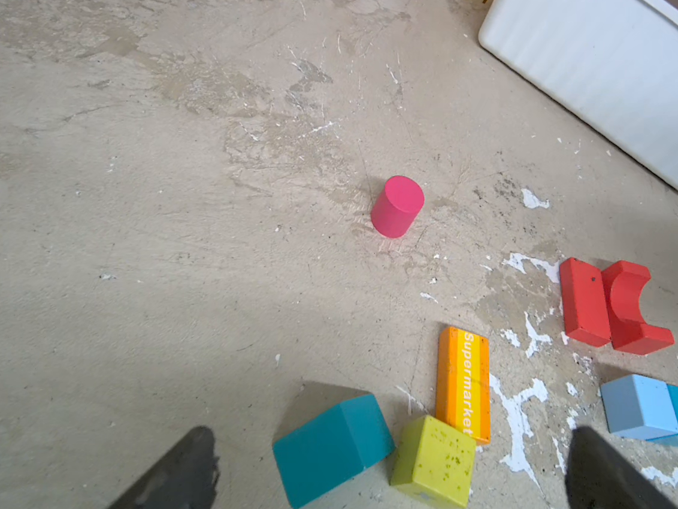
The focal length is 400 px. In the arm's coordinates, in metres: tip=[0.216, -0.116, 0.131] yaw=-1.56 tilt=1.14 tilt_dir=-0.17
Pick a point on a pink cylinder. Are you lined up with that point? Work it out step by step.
Pink cylinder: at (397, 207)
Where the gripper would land, going straight down: (291, 501)
Gap right in the picture ≈ 0.043 m
Gap up in the picture ≈ 0.151 m
Picture right, in the arm's axes = (cos(yaw), sin(yaw)) = (cos(-1.56), sin(-1.56)) = (0.011, -1.000)
Picture up, in the arm's axes = (-sin(yaw), cos(yaw)) = (1.000, 0.011)
Move = gap right × picture right + gap up × picture up = 0.043 × (0.011, -1.000) + 0.151 × (1.000, 0.011) = (0.151, -0.041) m
Goal = tip + move = (0.216, -0.116) + (0.151, -0.041) = (0.367, -0.157) m
Distance to move = √(0.151² + (-0.041)²) = 0.156 m
Lined up (within 0.02 m)? 0.156 ≥ 0.02, so no
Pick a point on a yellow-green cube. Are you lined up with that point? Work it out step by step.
Yellow-green cube: at (433, 460)
Where the gripper would land, going straight down: (291, 501)
Gap right in the picture ≈ 0.060 m
Gap up in the picture ≈ 0.014 m
Picture right, in the arm's axes = (cos(yaw), sin(yaw)) = (cos(-1.56), sin(-1.56)) = (0.011, -1.000)
Picture up, in the arm's axes = (-sin(yaw), cos(yaw)) = (1.000, 0.011)
Move = gap right × picture right + gap up × picture up = 0.060 × (0.011, -1.000) + 0.014 × (1.000, 0.011) = (0.015, -0.060) m
Goal = tip + move = (0.216, -0.116) + (0.015, -0.060) = (0.231, -0.176) m
Distance to move = √(0.015² + (-0.060)²) = 0.062 m
Lined up (within 0.02 m)? 0.062 ≥ 0.02, so no
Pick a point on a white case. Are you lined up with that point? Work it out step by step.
White case: at (628, 54)
Where the gripper would land, going straight down: (291, 501)
Gap right in the picture ≈ 0.270 m
Gap up in the picture ≈ 0.352 m
Picture right, in the arm's axes = (cos(yaw), sin(yaw)) = (cos(-1.56), sin(-1.56)) = (0.011, -1.000)
Picture up, in the arm's axes = (-sin(yaw), cos(yaw)) = (1.000, 0.011)
Move = gap right × picture right + gap up × picture up = 0.270 × (0.011, -1.000) + 0.352 × (1.000, 0.011) = (0.355, -0.266) m
Goal = tip + move = (0.216, -0.116) + (0.355, -0.266) = (0.571, -0.382) m
Distance to move = √(0.355² + (-0.266)²) = 0.444 m
Lined up (within 0.02 m)? 0.444 ≥ 0.02, so no
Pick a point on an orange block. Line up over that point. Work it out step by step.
Orange block: at (463, 383)
Where the gripper would land, going straight down: (291, 501)
Gap right in the picture ≈ 0.089 m
Gap up in the picture ≈ 0.055 m
Picture right, in the arm's axes = (cos(yaw), sin(yaw)) = (cos(-1.56), sin(-1.56)) = (0.011, -1.000)
Picture up, in the arm's axes = (-sin(yaw), cos(yaw)) = (1.000, 0.011)
Move = gap right × picture right + gap up × picture up = 0.089 × (0.011, -1.000) + 0.055 × (1.000, 0.011) = (0.056, -0.088) m
Goal = tip + move = (0.216, -0.116) + (0.056, -0.088) = (0.272, -0.204) m
Distance to move = √(0.056² + (-0.088)²) = 0.104 m
Lined up before moving (within 0.02 m)? 0.104 ≥ 0.02, so no
